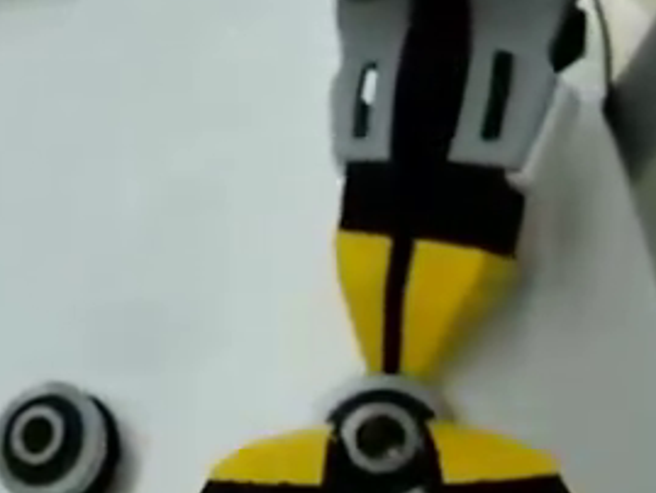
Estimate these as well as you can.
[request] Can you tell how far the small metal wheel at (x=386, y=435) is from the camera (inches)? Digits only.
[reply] 5.3
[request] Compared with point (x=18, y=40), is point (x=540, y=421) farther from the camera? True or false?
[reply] false
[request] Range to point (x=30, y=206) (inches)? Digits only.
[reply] 9.3
